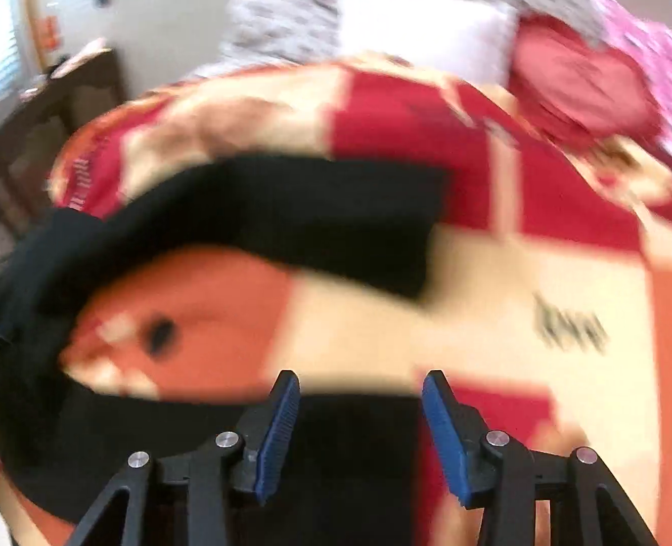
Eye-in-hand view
Q: What's the range from the camera to the point at (336, 273)? Use a full sentence.
A: From the viewpoint of this photo, the point at (336, 273) is 0.201 m away.
Q: Which of the two, the point at (402, 153) or the point at (277, 537), is further from the camera? Use a full sentence.
A: Looking at the point at (402, 153) and the point at (277, 537), the one further back is the point at (402, 153).
Q: Less than 0.3 m from the camera: is that where the point at (478, 302) is?
A: yes
Q: What's the 3D distance the point at (243, 482) to the point at (446, 447)? Use a full sentence.
A: The point at (243, 482) and the point at (446, 447) sit about 0.057 m from each other.
Q: How far is the point at (243, 482) from me, looking through this camera? Use a full sentence.
A: The photo places the point at (243, 482) at a depth of 0.059 m.
Q: Give me the depth of the point at (446, 447). Use a full sentence.
A: The camera is separated from the point at (446, 447) by 0.076 m.
Q: What's the distance from my viewpoint to the point at (300, 216)? Use a full sentence.
A: The point at (300, 216) is at a depth of 0.200 m.
